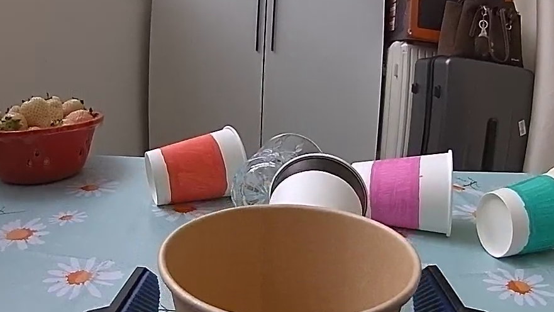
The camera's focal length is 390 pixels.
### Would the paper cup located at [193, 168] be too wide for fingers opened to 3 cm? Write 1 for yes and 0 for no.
1

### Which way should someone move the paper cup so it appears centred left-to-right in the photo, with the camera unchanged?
Right.

